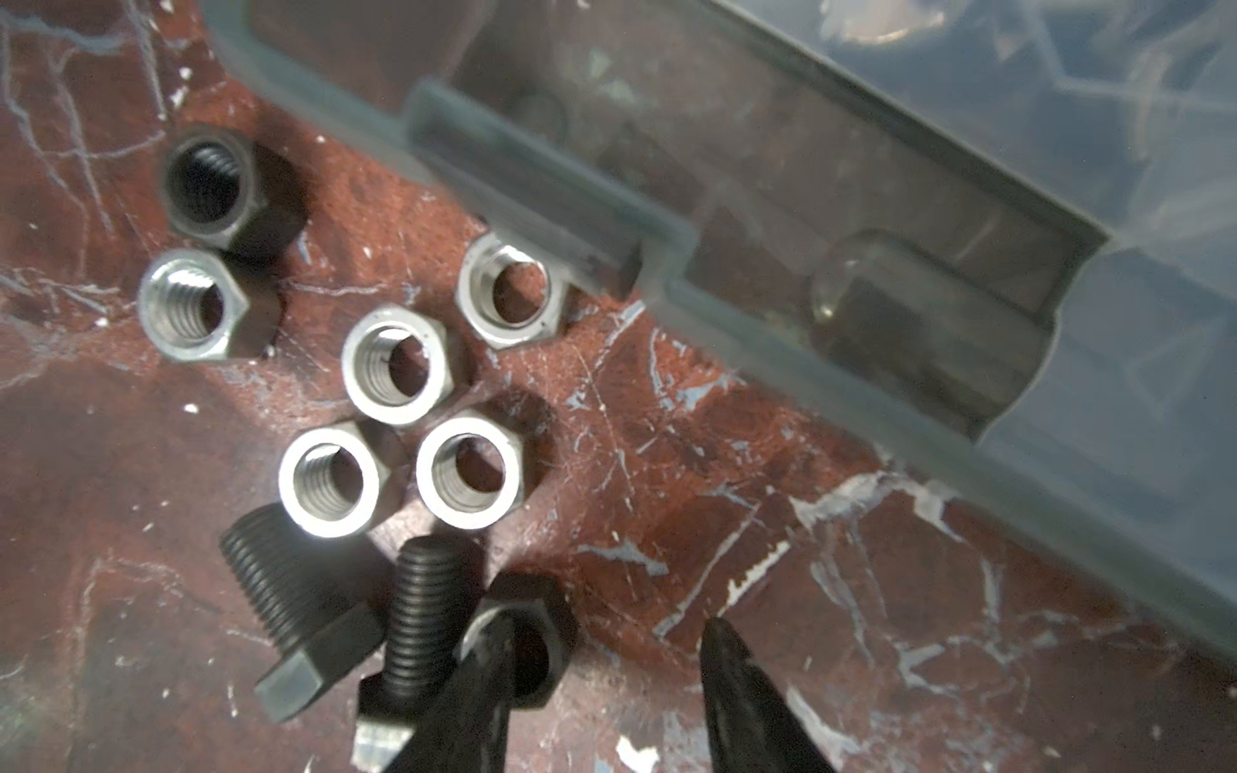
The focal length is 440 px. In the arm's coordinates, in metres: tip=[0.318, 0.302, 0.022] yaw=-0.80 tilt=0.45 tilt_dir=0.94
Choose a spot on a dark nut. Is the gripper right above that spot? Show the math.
Dark nut: at (535, 603)
Spot straight below the gripper: (601, 607)
Gap right in the image ≈ -0.014 m
Gap up in the image ≈ 0.006 m
Image right, in the arm's axes = (cos(yaw), sin(yaw)) = (cos(-0.80), sin(-0.80)) = (0.697, -0.717)
Image up, in the arm's axes = (-sin(yaw), cos(yaw)) = (0.717, 0.697)
Move = gap right × image right + gap up × image up = -0.014 × (0.697, -0.717) + 0.006 × (0.717, 0.697) = (-0.005, 0.014) m
New position = tip + move = (0.318, 0.302) + (-0.005, 0.014) = (0.313, 0.316) m
Distance to move = √((-0.005)² + 0.014²) = 0.015 m
Lined up (within 0.02 m)? 0.015 < 0.02, so yes
